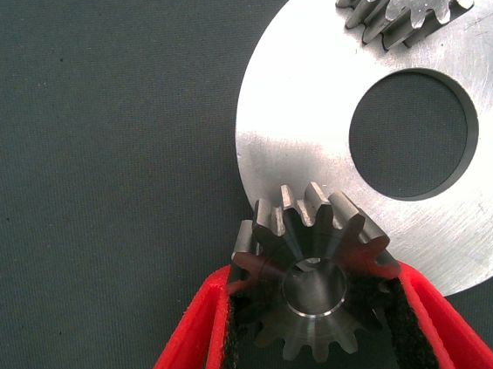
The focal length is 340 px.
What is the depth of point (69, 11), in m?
0.12
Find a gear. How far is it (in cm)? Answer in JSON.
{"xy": [303, 295], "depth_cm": 8.5}
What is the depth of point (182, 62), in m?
0.13
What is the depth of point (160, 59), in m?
0.13
